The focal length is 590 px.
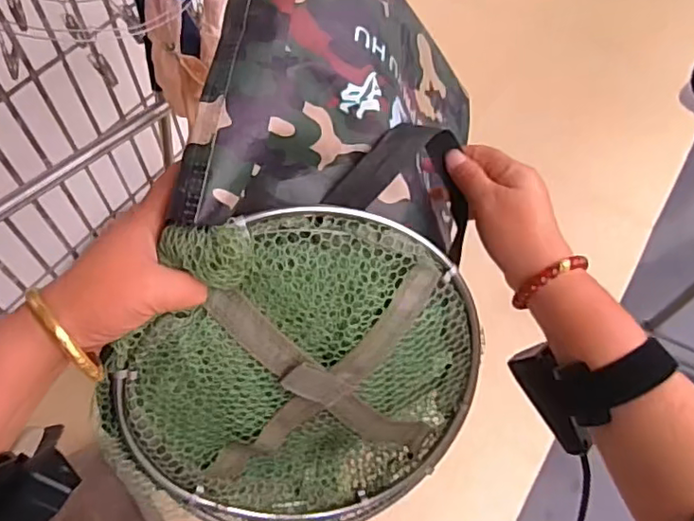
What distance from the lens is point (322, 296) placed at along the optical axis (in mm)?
361

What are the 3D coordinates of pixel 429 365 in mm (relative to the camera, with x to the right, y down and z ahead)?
(54, 68, 412)

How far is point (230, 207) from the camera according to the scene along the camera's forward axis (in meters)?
0.326

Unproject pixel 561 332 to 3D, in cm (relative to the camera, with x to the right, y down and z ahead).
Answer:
(12.9, 4.1, 37.5)

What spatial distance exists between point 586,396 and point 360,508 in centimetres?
18.4

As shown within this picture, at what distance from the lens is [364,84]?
1.204 feet

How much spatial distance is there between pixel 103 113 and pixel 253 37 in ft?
3.366

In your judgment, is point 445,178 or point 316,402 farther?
point 445,178

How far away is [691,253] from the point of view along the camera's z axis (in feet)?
6.445

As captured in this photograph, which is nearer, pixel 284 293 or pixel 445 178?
pixel 284 293

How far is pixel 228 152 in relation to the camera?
31.4 centimetres

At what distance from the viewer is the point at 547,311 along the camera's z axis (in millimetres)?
379

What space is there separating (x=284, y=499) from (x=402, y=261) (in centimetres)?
20.3

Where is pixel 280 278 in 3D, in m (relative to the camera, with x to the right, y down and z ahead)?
(-0.041, 0.009, 0.355)

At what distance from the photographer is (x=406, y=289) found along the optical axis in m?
0.375

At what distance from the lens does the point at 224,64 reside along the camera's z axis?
1.073 feet

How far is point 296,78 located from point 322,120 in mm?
32

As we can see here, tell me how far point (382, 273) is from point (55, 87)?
3.458 ft

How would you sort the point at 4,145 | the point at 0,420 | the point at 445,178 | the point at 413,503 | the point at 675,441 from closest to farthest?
the point at 0,420 < the point at 675,441 < the point at 445,178 < the point at 4,145 < the point at 413,503

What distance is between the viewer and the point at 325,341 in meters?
0.372

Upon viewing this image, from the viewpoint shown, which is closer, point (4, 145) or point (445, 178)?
point (445, 178)

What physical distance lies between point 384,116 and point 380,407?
194mm

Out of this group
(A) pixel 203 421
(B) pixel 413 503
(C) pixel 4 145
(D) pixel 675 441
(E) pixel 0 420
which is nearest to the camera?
(E) pixel 0 420
